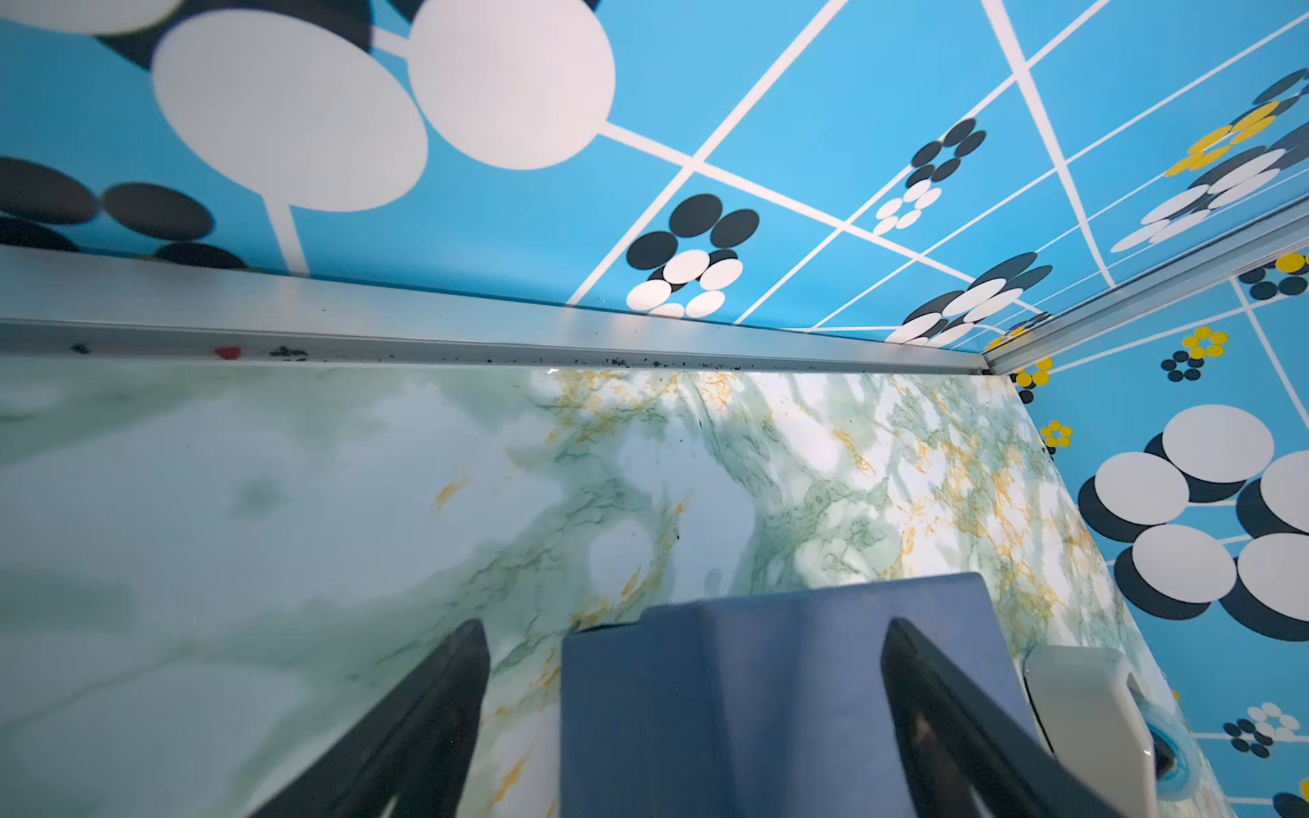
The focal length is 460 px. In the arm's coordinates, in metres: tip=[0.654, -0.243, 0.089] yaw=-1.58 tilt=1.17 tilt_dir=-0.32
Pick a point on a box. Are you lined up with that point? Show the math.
Box: at (708, 707)
Going straight down, the gripper lands at: (679, 644)
Offset right in the image: about 0.003 m
Offset up in the image: about -0.010 m
Image right, in the arm's axes = (cos(yaw), sin(yaw)) = (cos(-1.58), sin(-1.58)) = (-0.009, -1.000)
Image up, in the arm's axes = (-sin(yaw), cos(yaw)) = (1.000, -0.009)
Move = offset right * image right + offset up * image up = 0.003 * (-0.009, -1.000) + (-0.010) * (1.000, -0.009) = (-0.010, -0.003) m
Target = tip + move = (0.654, -0.243) + (-0.010, -0.003) = (0.644, -0.246) m
Distance to move = sqrt((-0.010)^2 + (-0.003)^2) = 0.010 m
Lined up (within 0.02 m)? 0.010 < 0.02, so yes
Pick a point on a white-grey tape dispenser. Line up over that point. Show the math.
White-grey tape dispenser: at (1085, 707)
Going straight down, the gripper lands at: (679, 644)
Offset right in the image: about 0.335 m
Offset up in the image: about -0.009 m
Image right, in the arm's axes = (cos(yaw), sin(yaw)) = (cos(-1.58), sin(-1.58)) = (-0.009, -1.000)
Image up, in the arm's axes = (-sin(yaw), cos(yaw)) = (1.000, -0.009)
Move = offset right * image right + offset up * image up = 0.335 * (-0.009, -1.000) + (-0.009) * (1.000, -0.009) = (-0.012, -0.335) m
Target = tip + move = (0.654, -0.243) + (-0.012, -0.335) = (0.642, -0.578) m
Distance to move = sqrt((-0.012)^2 + (-0.335)^2) = 0.335 m
Lined up before the move (within 0.02 m)? 0.335 >= 0.02, so no
